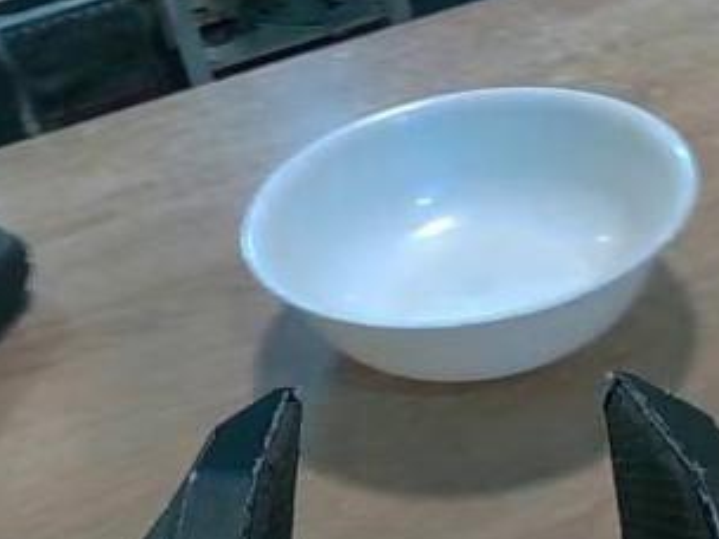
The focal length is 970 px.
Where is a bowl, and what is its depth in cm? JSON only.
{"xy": [457, 237], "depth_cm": 37.9}
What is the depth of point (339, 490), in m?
0.29
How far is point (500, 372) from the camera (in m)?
0.30
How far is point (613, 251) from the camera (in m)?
0.35
